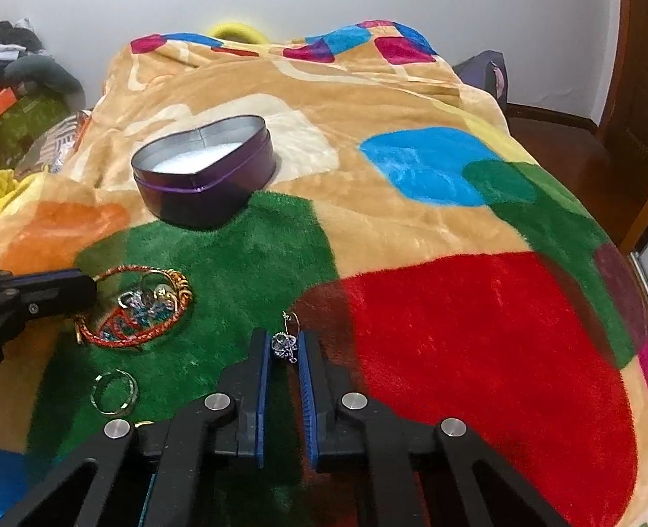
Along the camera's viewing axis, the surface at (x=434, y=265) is 14 cm out.
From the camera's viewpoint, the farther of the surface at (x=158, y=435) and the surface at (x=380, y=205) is the surface at (x=380, y=205).
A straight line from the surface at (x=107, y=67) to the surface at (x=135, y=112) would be 141 cm long.
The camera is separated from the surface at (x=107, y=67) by 113 cm.
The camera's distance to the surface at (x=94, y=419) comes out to 10 cm.
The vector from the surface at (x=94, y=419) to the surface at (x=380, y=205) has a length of 18 cm.
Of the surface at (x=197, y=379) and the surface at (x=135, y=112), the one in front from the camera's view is the surface at (x=197, y=379).
